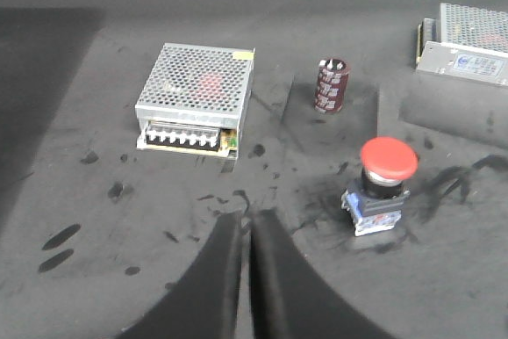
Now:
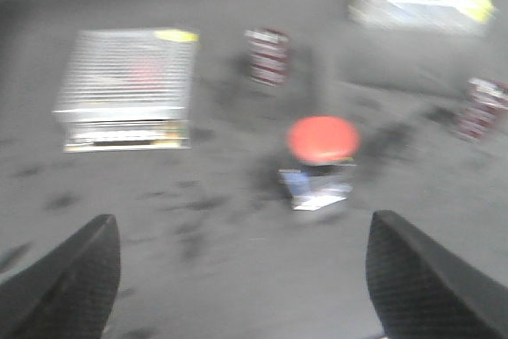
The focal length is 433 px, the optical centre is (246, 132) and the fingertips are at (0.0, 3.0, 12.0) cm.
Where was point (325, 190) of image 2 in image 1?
[379, 215]
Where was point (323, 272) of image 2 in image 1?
[369, 299]
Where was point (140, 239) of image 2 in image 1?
[185, 238]
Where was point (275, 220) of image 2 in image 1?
[322, 240]
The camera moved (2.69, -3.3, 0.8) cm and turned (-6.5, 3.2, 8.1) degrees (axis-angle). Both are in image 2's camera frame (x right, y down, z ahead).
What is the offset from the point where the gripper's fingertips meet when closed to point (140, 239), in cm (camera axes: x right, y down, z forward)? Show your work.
In image 1: (185, 238)
Lens distortion: small
Corrected for the turn = (185, 238) rotated by (6.5, -3.2, -8.1) degrees = (174, 197)
Parallax in y = 197 - 239 = -42 px
Pixels from centre = 197 - 132 = 65 px
Depth = (focal length * move down - pixels from centre * move ahead) / parallax = (433 * (-3.3) - 65 * 0.8) / (-42) = (-1428.9 - 52) / (-42) = -1480.9 / (-42) = 35.3 cm
Right of the camera: about -8.5 cm
Down from the camera: about 8.6 cm
From the fingertips = (right, down, depth) - fingertips = (-8.5, 8.6, 35.3) - (0.0, 3.0, 12.0) = (-8.5, 5.6, 23.3) cm
Would the fingertips close on that exact spot? no
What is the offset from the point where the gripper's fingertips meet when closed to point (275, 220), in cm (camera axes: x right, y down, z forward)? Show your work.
In image 1: (322, 240)
Lens distortion: small
Corrected for the turn = (322, 240) rotated by (6.5, -3.2, -8.1) degrees = (307, 179)
Parallax in y = 179 - 220 = -41 px
Pixels from centre = 179 - 132 = 47 px
Depth = (focal length * move down - pixels from centre * move ahead) / parallax = (433 * (-3.3) - 47 * 0.8) / (-41) = (-1428.9 - 37.6) / (-41) = -1466.5 / (-41) = 35.8 cm
Right of the camera = (x - centre x) * depth / focal length = (275 - 246) * 35.8 / 433 = 2.4 cm
Down from the camera = (y - centre y) * depth / focal length = (220 - 132) * 35.8 / 433 = 7.3 cm
From the fingertips = (right, down, depth) - fingertips = (2.4, 7.3, 35.8) - (0.0, 3.0, 12.0) = (2.4, 4.3, 23.8) cm
Would the fingertips close on that exact spot? no
